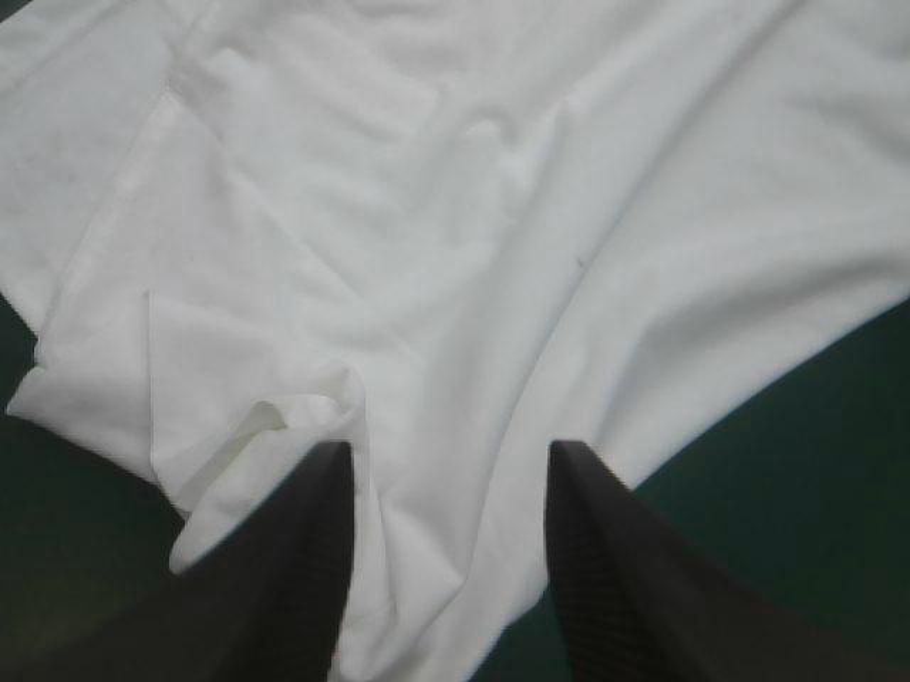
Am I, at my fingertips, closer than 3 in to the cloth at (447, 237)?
no
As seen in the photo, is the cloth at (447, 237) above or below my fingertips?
above
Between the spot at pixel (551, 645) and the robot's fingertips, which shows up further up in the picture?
the robot's fingertips
